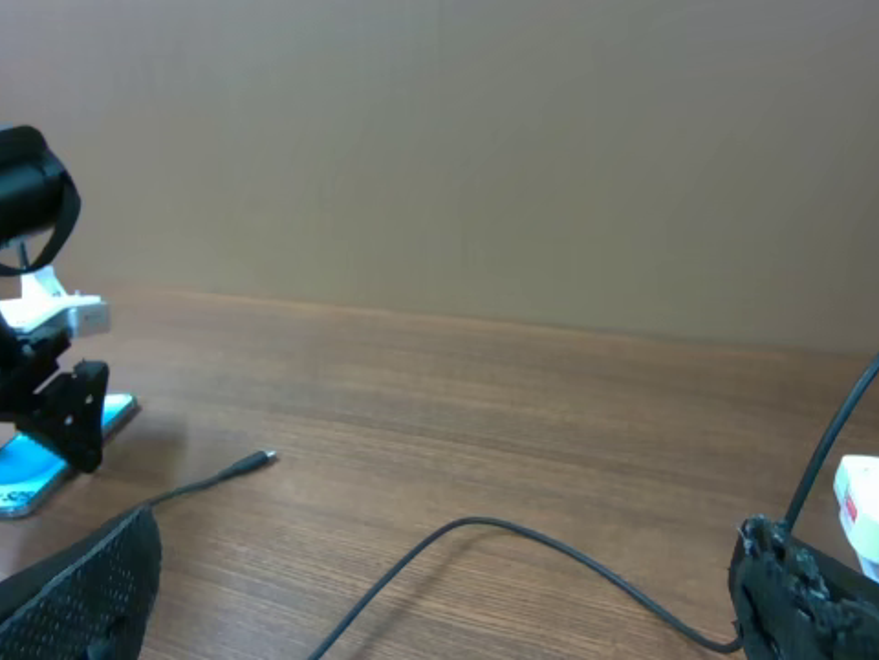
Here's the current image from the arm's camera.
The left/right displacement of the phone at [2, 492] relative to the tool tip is 11.9 in to the left.
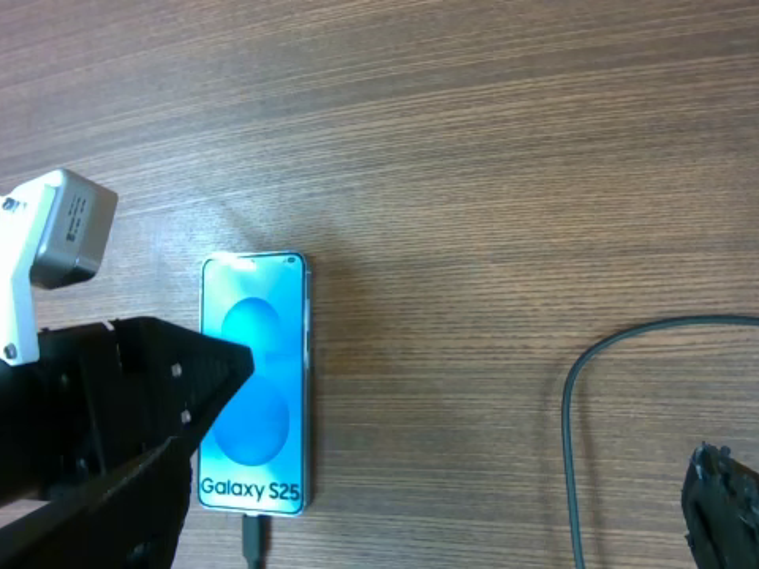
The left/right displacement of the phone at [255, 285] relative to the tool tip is 4.2 in to the left.
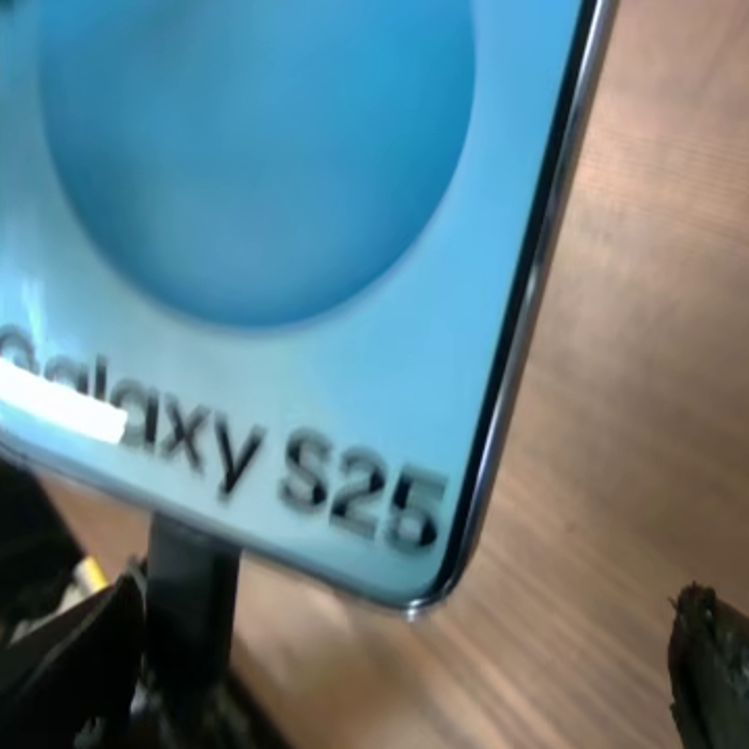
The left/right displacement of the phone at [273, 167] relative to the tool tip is 0.5 in to the left.
